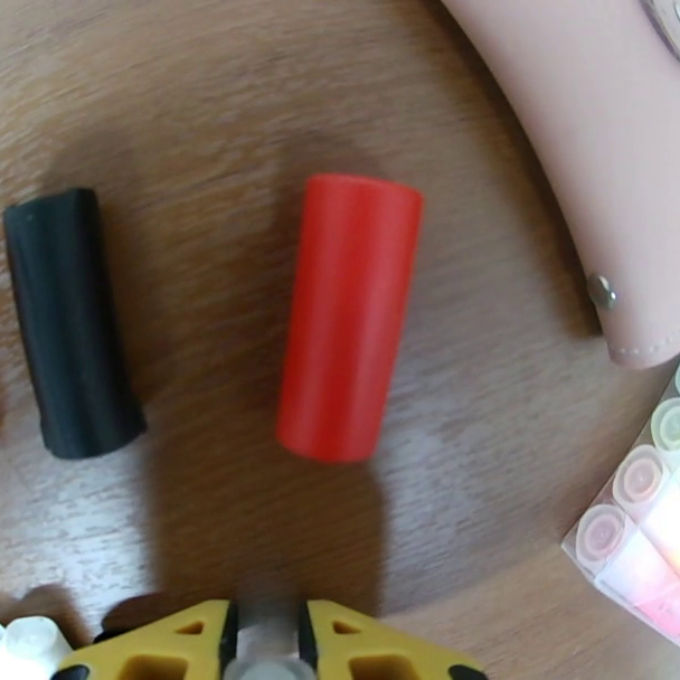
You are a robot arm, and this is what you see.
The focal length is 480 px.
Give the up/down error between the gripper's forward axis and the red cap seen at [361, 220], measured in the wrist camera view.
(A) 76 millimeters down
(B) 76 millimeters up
(B) 76 millimeters up
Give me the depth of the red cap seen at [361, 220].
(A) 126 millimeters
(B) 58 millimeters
(B) 58 millimeters
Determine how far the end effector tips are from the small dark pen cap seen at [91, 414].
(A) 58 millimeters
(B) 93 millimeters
(A) 58 millimeters
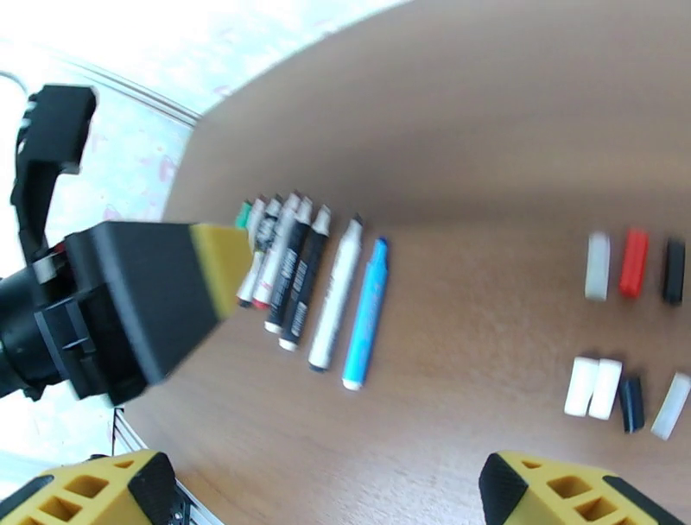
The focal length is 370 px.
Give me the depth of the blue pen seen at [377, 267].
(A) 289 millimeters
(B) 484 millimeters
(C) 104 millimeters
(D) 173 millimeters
(A) 289 millimeters
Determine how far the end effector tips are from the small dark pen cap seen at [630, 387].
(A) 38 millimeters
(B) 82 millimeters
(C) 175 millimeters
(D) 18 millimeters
(C) 175 millimeters
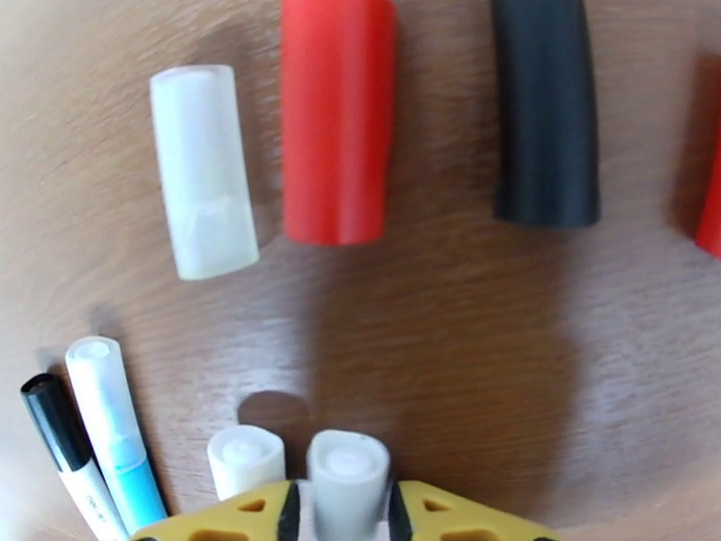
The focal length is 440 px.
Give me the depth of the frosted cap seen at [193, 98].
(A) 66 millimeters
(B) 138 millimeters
(A) 66 millimeters
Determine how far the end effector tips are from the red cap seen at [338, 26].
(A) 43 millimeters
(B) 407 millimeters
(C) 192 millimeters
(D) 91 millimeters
(D) 91 millimeters
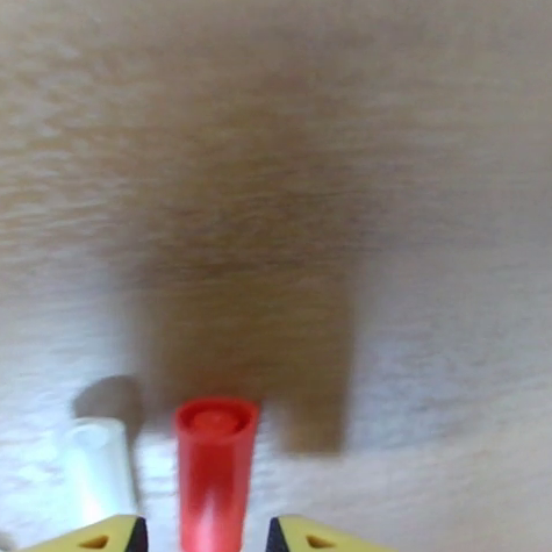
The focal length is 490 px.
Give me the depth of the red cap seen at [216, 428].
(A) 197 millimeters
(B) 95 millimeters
(B) 95 millimeters
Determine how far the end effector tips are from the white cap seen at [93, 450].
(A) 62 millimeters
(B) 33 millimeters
(B) 33 millimeters
